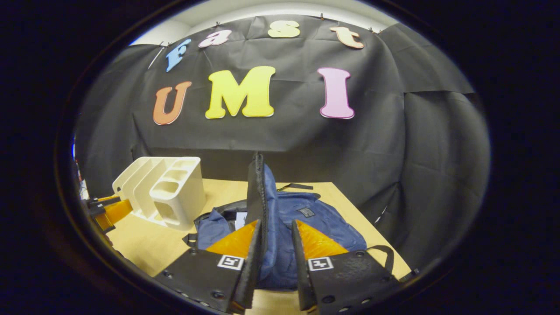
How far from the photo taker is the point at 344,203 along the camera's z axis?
0.55 m

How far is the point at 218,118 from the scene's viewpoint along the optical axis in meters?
0.62

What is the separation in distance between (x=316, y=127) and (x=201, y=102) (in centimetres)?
59.8

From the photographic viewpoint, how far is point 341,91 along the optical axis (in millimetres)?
511

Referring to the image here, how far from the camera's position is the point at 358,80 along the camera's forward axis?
486mm

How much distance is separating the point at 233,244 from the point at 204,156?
0.70 meters

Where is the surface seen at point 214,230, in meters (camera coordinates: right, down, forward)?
(-0.162, 0.173, 0.314)

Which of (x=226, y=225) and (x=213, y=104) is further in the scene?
(x=213, y=104)

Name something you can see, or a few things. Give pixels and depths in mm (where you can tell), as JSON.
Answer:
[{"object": "book", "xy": [239, 218]}, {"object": "bookshelf", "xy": [166, 192], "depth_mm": 332}]

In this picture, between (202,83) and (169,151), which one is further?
(169,151)

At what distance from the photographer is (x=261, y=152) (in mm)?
654

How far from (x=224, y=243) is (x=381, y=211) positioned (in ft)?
3.09

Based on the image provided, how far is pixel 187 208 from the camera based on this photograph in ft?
1.10

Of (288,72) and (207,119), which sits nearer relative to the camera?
(288,72)

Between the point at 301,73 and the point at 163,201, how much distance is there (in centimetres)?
77.6

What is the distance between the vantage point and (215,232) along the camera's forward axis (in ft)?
1.01

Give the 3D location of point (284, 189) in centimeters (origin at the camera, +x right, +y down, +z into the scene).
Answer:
(3.4, 9.7, 66.4)

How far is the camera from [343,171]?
68.3 cm
